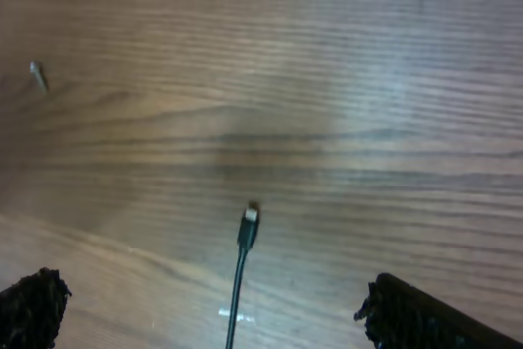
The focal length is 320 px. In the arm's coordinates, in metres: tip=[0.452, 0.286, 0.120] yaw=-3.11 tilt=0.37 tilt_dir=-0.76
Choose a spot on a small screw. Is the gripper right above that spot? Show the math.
Small screw: pixel (35, 66)
Spot straight below the gripper: (269, 196)
Error right in the image ≈ -0.186 m
Error up in the image ≈ 0.091 m
Image right, in the arm's axes = (cos(yaw), sin(yaw)) = (cos(-3.11), sin(-3.11)) = (-1.000, -0.032)
Image up, in the arm's axes = (-sin(yaw), cos(yaw)) = (0.032, -1.000)
Move = error right × image right + error up × image up = -0.186 × (-1.000, -0.032) + 0.091 × (0.032, -1.000) = (0.189, -0.085) m
Goal = tip + move = (0.452, 0.286) + (0.189, -0.085) = (0.641, 0.201) m
Distance to move = √(0.189² + (-0.085)²) = 0.207 m
Lined up (within 0.02 m)? 0.207 ≥ 0.02, so no
